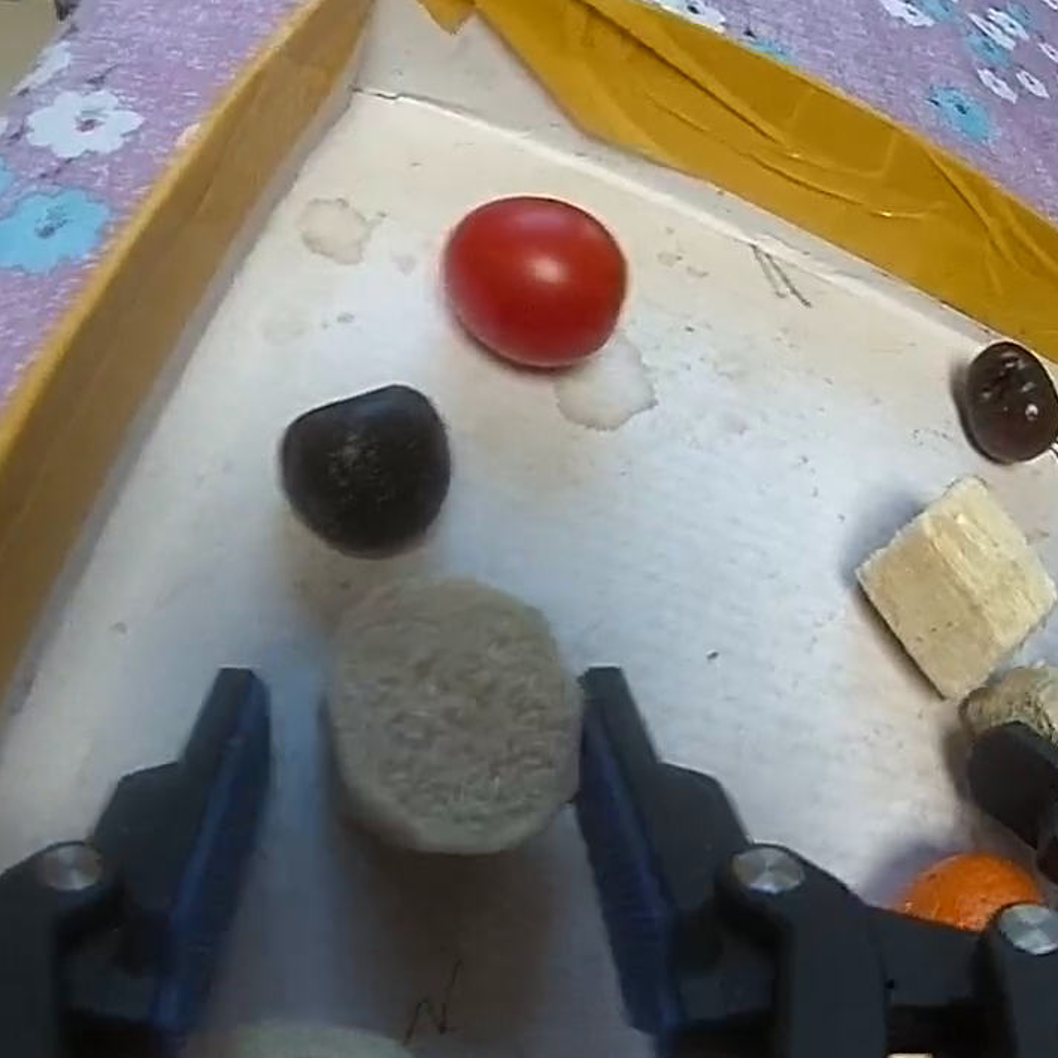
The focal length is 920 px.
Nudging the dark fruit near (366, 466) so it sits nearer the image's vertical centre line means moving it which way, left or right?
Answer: right
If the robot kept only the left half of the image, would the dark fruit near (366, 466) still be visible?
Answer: yes
